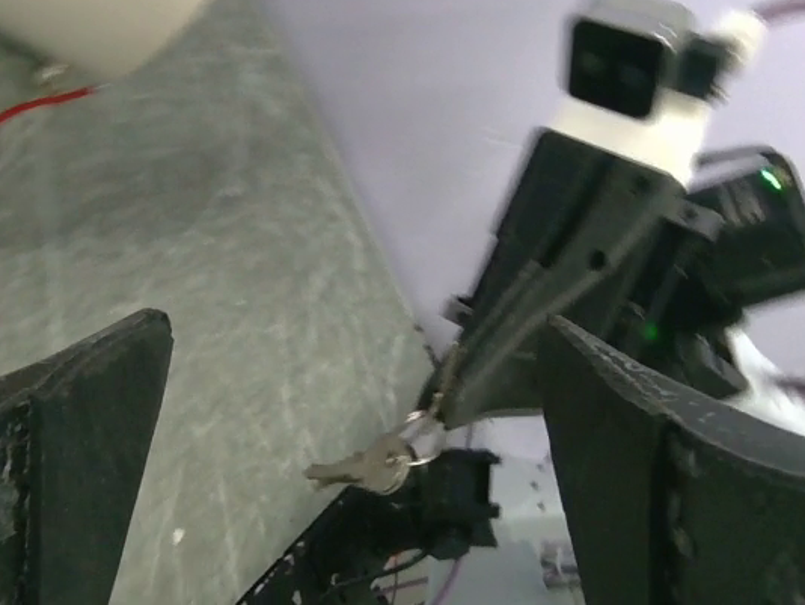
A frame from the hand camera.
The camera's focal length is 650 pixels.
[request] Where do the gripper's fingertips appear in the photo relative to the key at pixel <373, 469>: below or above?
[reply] above
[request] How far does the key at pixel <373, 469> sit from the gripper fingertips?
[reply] around 3.4 inches
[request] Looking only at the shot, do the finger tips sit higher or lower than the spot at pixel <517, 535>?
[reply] higher
